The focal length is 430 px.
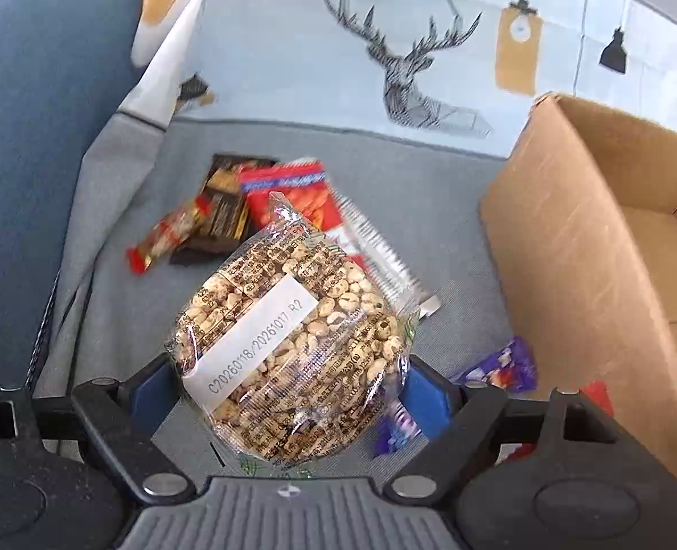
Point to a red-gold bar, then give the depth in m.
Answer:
(170, 235), 0.271 m

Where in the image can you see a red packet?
(290, 193)

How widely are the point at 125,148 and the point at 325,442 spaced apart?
0.229 meters

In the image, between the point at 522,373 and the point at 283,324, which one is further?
the point at 522,373

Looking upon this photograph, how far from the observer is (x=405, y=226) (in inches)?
13.22

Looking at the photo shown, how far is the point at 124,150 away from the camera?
0.812 feet

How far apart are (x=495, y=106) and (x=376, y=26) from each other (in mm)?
170

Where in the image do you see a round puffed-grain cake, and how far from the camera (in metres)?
[292,339], 0.127 metres

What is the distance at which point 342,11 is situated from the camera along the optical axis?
41.7 centimetres

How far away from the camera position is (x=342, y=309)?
0.133 metres

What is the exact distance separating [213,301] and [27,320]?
14.2 centimetres

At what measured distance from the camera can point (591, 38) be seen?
0.435 meters

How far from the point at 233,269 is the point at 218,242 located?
153 millimetres

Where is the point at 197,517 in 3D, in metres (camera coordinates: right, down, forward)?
(-0.020, 0.036, 0.053)

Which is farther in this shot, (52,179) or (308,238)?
(52,179)

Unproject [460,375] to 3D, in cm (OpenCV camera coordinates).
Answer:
(8.1, 6.5, 26.4)

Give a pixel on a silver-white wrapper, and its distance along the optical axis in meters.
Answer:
(384,255), 0.303 meters

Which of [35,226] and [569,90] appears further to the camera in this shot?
[569,90]

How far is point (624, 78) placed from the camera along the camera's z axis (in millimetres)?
466

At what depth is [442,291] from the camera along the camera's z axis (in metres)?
0.309

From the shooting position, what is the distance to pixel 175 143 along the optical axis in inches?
13.60

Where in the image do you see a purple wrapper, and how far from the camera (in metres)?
(503, 366), 0.253 metres

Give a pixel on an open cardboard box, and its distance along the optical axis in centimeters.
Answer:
(589, 250), 21.7 centimeters
